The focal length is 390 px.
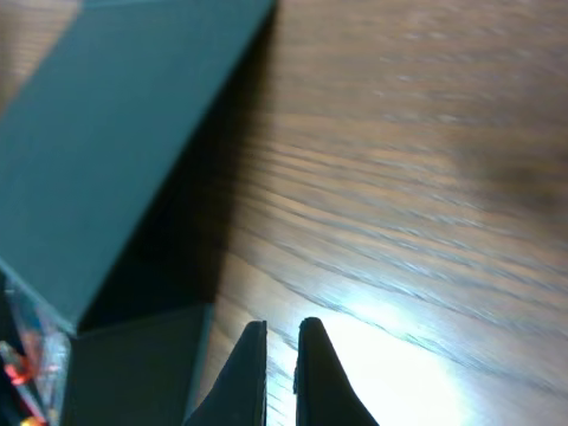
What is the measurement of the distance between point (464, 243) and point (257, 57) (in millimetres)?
132

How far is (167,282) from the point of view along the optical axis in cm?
21.5

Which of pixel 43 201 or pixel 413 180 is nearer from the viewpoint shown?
pixel 413 180

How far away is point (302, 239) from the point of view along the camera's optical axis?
0.597 ft

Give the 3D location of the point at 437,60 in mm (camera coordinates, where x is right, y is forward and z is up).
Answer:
(58, 147, 58)

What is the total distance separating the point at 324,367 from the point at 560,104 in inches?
4.59

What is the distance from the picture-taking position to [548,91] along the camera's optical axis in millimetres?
128

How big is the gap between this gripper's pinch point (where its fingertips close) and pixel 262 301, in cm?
10.1

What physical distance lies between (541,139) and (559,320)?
0.193 ft

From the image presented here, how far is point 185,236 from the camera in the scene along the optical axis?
0.228m

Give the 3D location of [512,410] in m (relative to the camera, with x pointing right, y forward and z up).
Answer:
(0.078, 0.135, -0.067)

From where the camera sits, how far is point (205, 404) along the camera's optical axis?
0.207 feet

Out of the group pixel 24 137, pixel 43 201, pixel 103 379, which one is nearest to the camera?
pixel 103 379

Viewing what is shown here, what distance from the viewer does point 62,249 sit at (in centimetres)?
17.1

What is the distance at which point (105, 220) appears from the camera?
0.166 m

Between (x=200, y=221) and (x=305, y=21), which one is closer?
(x=305, y=21)

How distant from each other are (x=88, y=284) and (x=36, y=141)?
125 mm

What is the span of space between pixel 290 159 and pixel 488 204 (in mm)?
86

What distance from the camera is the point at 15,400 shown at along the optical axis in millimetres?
304

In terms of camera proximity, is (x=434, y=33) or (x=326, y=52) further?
(x=326, y=52)

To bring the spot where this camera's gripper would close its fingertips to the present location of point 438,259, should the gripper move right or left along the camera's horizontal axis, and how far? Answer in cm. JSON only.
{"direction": "right", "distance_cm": 6.4}

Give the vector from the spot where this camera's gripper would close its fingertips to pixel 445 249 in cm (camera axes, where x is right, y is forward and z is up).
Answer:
(6.6, 5.2, 2.1)

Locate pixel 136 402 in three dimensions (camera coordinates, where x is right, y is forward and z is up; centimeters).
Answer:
(-7.5, 19.1, -9.7)

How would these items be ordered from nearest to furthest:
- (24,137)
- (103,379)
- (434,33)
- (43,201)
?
(434,33), (103,379), (43,201), (24,137)

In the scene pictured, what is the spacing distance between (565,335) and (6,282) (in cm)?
35.9

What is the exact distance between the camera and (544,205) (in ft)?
0.424

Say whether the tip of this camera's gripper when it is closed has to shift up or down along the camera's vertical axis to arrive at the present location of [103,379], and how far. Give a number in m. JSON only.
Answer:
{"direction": "down", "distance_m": 0.041}
